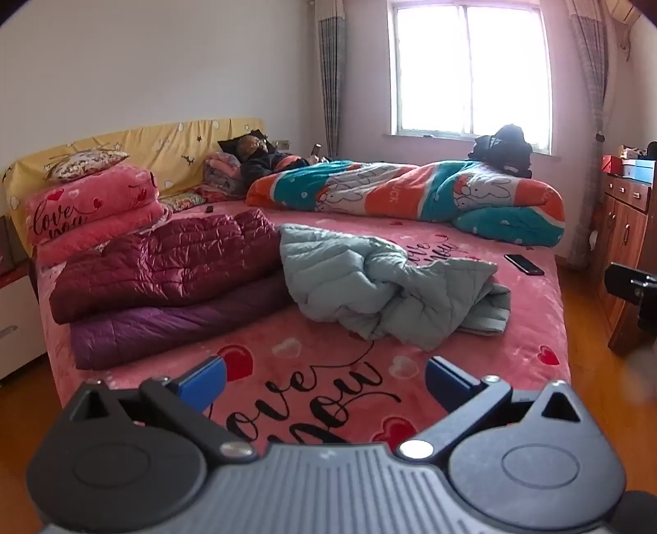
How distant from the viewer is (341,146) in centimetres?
258.2

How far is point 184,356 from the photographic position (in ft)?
1.41

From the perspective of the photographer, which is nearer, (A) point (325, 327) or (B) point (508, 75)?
(A) point (325, 327)

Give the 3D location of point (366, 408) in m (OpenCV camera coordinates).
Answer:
(0.046, 0.142, 0.338)

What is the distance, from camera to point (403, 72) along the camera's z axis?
2.06 meters

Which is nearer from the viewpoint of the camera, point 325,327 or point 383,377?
point 383,377

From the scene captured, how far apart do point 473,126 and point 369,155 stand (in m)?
0.94

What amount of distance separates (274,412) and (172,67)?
2088 mm

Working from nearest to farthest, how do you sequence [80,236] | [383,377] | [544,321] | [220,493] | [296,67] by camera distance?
[220,493]
[383,377]
[544,321]
[80,236]
[296,67]

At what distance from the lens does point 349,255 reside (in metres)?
0.43

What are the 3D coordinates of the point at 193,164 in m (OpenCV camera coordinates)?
(-0.845, -0.770, 1.688)

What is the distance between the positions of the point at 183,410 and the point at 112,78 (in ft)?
6.61

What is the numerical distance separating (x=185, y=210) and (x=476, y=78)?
227.3 cm

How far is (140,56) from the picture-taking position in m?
1.19

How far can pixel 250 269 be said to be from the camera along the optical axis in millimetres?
543

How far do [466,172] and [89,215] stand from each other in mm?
1476

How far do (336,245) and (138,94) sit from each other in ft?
5.90

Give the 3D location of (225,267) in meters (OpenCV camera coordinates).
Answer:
(-0.186, -0.036, 0.536)

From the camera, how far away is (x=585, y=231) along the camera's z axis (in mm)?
1622

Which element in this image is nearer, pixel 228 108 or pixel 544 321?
pixel 544 321

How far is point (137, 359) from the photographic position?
1.338 feet

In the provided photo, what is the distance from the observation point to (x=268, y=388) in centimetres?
37.7

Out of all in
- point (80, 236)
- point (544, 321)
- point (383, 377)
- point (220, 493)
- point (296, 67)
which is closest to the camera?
point (220, 493)
